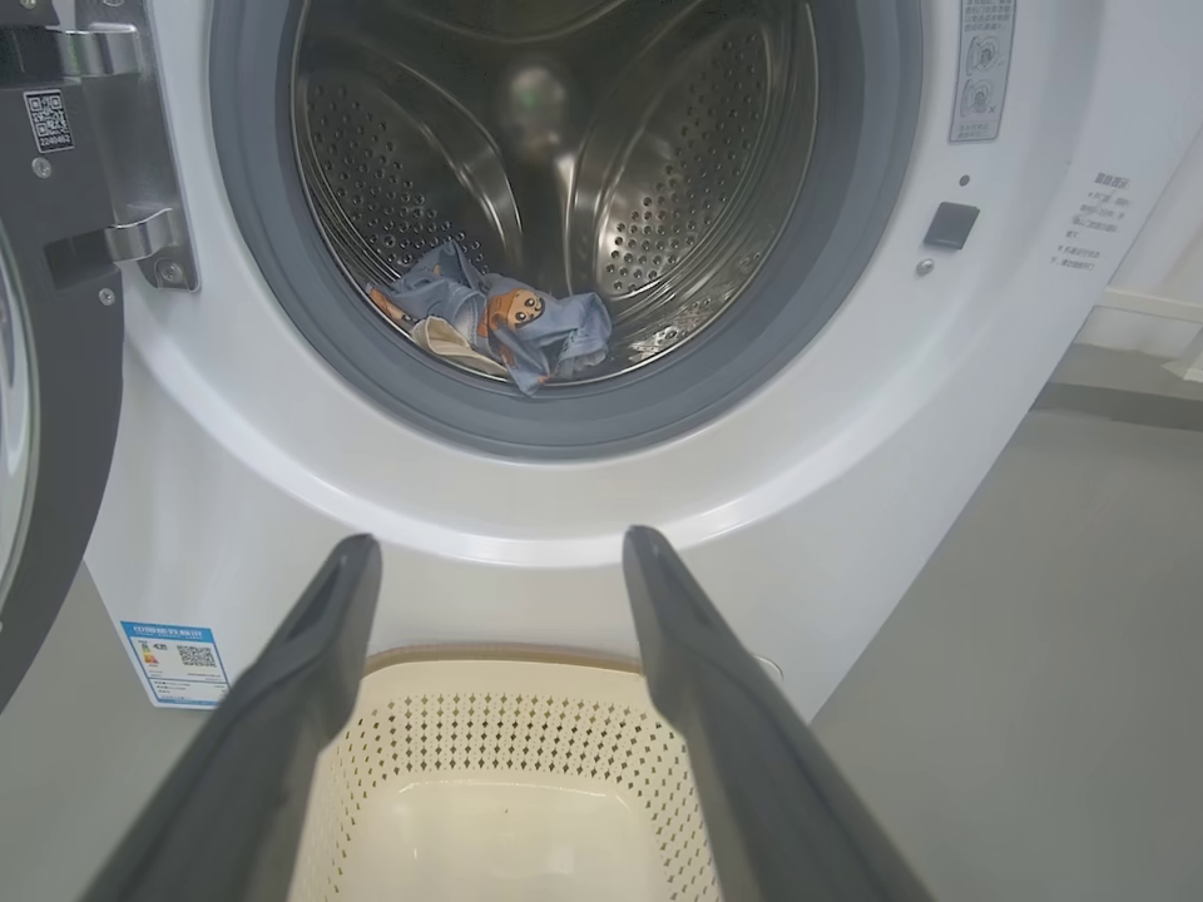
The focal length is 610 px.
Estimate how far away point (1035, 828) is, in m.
0.480
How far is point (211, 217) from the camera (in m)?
0.285
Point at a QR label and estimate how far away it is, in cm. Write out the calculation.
Location: (46, 120)
Opposite edges: (41, 90), (57, 151)
Apparent span = sqrt((57 - 41)^2 + (151 - 90)^2) = 63 px
Physical span ≈ 2.0 cm
Distance from the camera = focal length * physical span / apparent span = 610 * 2.0 / 63 = 19.4 cm
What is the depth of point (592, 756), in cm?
48.1
